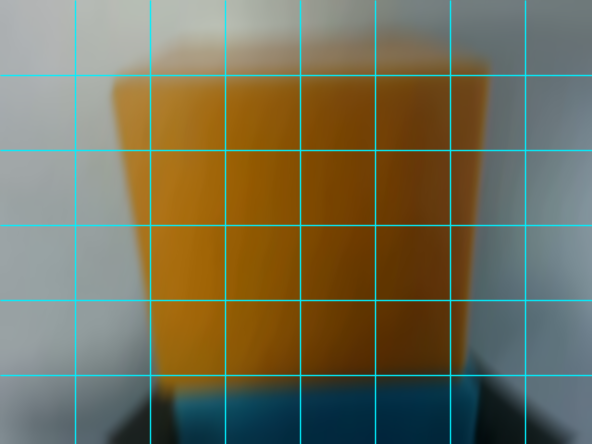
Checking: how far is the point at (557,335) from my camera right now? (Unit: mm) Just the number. 130
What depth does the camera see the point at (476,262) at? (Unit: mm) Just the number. 123
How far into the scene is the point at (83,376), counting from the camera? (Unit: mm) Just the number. 134
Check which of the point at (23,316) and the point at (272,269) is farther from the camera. point at (23,316)
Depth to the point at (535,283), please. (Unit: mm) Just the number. 125
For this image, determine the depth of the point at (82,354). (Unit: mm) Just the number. 130
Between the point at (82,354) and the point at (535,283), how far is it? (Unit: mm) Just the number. 103
